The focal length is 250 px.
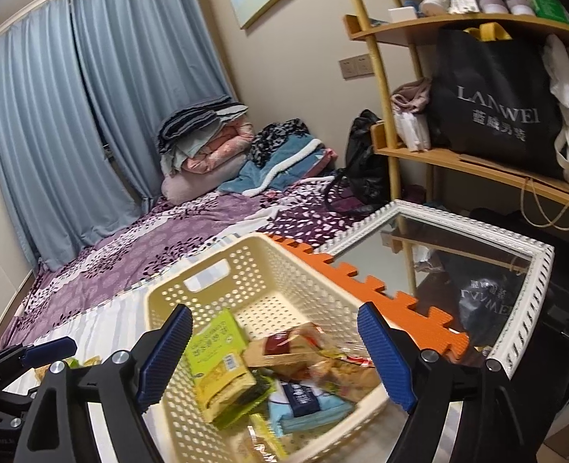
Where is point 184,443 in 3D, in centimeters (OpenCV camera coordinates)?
(-7.4, 16.1, 12.5)

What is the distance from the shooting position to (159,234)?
1.08 meters

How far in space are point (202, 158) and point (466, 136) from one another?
1.25m

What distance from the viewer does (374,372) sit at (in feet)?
0.49

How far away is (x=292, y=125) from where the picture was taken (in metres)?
1.27

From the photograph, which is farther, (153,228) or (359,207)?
(153,228)

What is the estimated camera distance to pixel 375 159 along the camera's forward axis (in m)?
0.70

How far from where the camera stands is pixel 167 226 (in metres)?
1.15

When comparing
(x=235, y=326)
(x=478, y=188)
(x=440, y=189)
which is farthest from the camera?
(x=440, y=189)

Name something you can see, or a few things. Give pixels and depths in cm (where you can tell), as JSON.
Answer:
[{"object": "basket", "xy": [163, 291], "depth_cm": 31.1}, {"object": "orange foam mat", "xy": [360, 284], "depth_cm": 35.2}, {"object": "white-framed mirror", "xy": [532, 291]}]

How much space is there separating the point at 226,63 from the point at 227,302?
1.89 metres

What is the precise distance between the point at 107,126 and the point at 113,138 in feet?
0.31

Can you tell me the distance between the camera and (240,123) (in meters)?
1.33

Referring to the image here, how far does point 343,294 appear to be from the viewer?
20.9cm

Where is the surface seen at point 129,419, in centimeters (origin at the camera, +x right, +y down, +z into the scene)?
(-3.9, 4.8, 4.0)

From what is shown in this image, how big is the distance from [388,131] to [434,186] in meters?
0.36

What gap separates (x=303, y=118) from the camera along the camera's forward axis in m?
1.23

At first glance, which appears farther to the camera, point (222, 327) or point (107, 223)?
point (107, 223)
